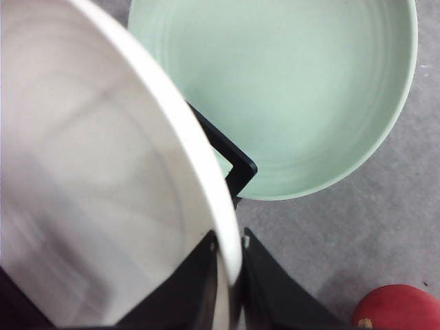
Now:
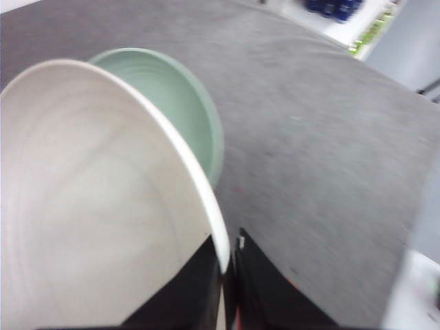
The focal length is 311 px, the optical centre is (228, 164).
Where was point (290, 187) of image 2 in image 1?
[419, 162]
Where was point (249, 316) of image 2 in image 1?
on the gripper
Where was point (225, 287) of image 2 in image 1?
on the gripper
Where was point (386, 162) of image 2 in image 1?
out of view
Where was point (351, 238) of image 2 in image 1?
out of view
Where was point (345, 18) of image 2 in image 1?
out of view
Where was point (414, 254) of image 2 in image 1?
out of view
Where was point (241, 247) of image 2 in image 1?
on the gripper
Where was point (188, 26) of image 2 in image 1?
out of view
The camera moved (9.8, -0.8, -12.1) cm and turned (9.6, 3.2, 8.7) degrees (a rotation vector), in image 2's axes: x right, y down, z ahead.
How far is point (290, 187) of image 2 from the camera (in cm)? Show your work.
Same point in image 1: (419, 162)
Lens distortion: small
With the camera's turn undone = (419, 162) rotated by (-9.6, -3.2, -8.7) degrees = (398, 187)
Shift in x = 398 - 290 = 108 px
Pixels from centre = 398 - 228 = 170 px
Depth = (focal length * move right - pixels from centre * move ahead) / shift = (311 * 9.8 - 170 * (-12.1)) / 108 = (3047.8 - (-2057)) / 108 = 5104.8 / 108 = 47.3 cm
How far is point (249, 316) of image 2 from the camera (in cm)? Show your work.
Same point in image 1: it moves with the camera, so can't triangulate
Depth by eye ≈ 8.6 cm
